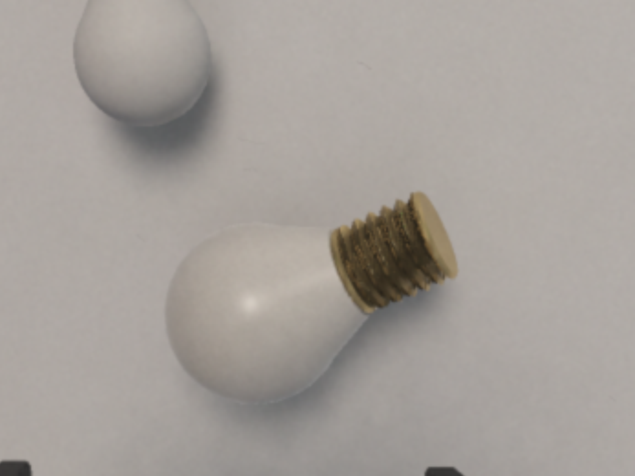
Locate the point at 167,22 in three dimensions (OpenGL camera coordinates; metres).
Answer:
(-0.037, 0.053, -0.204)

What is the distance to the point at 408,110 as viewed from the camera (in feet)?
0.766

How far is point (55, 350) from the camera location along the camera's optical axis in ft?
0.926

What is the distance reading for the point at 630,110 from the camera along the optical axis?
0.740 feet

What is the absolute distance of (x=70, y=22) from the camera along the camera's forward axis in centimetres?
23.7

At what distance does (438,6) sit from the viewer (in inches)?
8.75

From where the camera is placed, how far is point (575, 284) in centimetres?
24.6

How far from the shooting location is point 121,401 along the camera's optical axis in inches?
11.29

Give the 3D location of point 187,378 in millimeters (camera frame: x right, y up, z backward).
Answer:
(-45, -49, -279)

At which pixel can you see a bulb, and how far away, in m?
(295, 295), 0.211 m

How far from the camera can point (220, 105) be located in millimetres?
240
